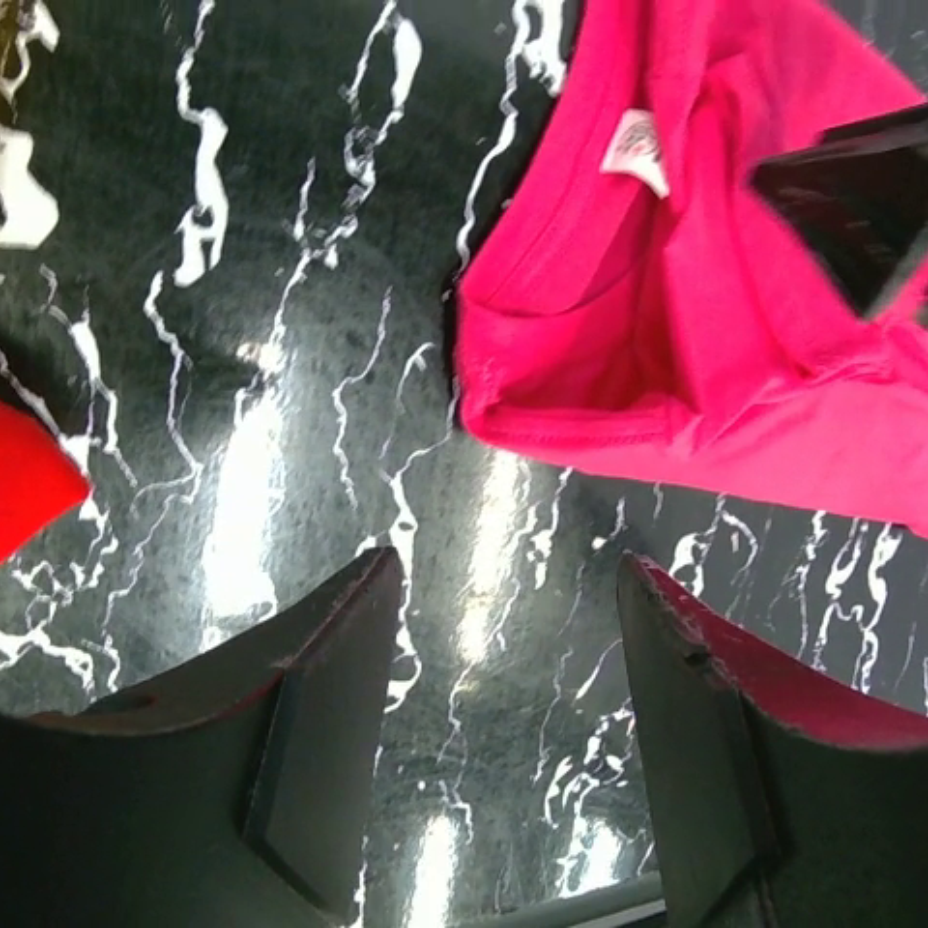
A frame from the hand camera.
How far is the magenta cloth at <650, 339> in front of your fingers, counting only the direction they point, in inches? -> About 6.1 inches.
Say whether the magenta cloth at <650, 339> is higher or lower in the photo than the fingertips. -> Higher.
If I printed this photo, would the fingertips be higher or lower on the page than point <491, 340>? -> Lower.
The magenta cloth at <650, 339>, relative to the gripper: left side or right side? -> Right.
